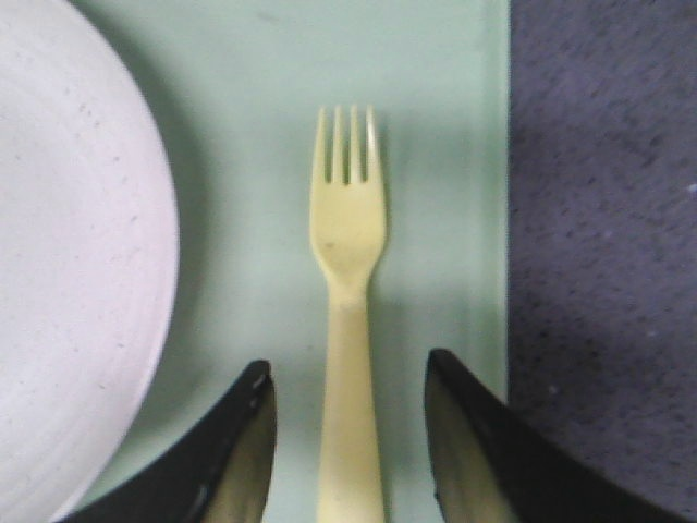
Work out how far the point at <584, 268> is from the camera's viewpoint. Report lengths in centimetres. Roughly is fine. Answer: 19
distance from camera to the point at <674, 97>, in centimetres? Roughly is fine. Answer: 20
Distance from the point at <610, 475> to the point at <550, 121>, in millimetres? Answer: 122
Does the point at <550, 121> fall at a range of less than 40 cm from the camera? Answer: Yes
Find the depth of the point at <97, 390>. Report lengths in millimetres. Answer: 163
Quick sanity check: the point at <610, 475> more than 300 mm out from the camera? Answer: No
